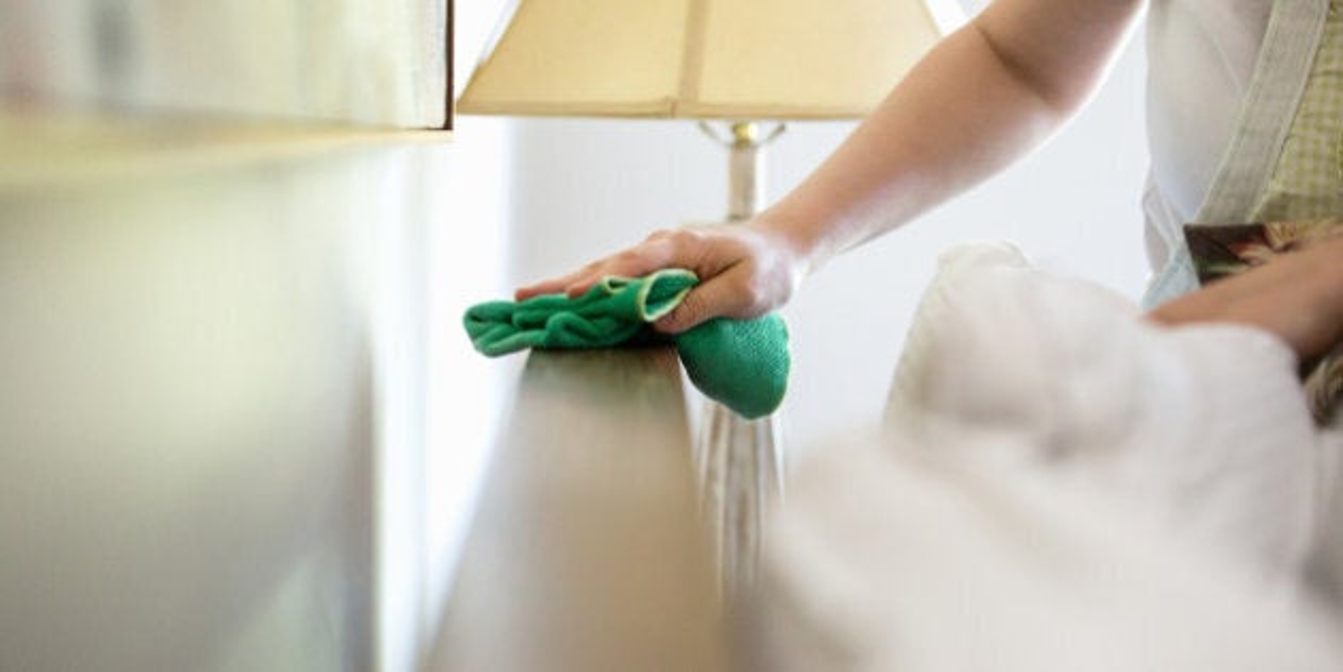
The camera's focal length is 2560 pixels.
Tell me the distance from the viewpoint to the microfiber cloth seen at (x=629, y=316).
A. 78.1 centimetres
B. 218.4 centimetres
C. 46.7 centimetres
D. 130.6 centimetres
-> D. 130.6 centimetres
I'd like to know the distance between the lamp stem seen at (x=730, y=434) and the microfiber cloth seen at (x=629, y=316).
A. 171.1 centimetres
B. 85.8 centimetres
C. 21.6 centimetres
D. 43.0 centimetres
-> B. 85.8 centimetres
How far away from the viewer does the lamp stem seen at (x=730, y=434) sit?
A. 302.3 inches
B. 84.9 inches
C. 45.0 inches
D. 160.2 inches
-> B. 84.9 inches
